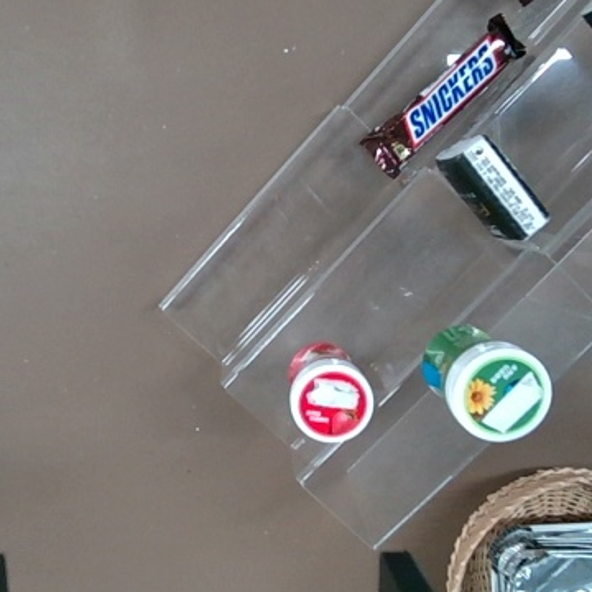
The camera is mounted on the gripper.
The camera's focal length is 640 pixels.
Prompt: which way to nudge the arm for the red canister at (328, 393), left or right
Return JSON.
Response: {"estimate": "right"}

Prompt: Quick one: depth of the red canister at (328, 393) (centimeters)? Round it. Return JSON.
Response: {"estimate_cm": 42}

